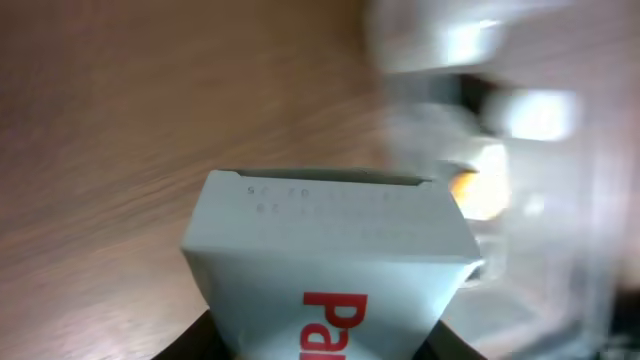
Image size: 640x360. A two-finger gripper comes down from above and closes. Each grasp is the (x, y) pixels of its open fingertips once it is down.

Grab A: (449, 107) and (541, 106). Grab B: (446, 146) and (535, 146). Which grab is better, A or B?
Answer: A

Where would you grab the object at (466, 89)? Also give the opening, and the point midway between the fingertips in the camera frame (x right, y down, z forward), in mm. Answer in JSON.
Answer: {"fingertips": [[492, 145], [501, 79]], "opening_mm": 54, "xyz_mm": [146, -57, 268]}

